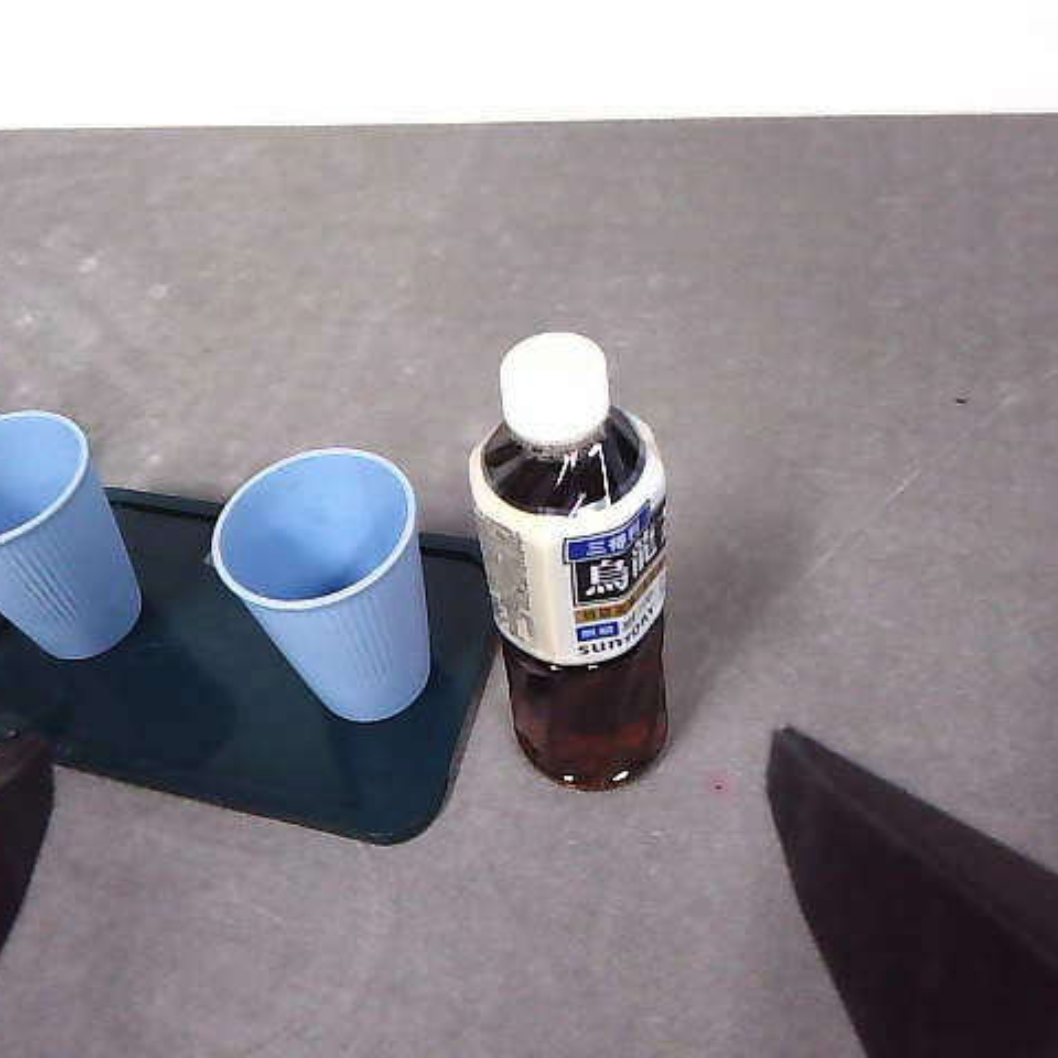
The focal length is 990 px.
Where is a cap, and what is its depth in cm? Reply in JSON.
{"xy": [552, 373], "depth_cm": 28.3}
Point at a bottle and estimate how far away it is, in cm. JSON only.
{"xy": [565, 474], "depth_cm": 29.3}
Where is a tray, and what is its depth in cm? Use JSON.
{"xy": [195, 710], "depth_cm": 47.1}
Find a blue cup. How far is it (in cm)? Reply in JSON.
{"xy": [7, 501], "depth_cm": 48.5}
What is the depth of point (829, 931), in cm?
10.7
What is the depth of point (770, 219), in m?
0.643
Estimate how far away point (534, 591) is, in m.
0.318
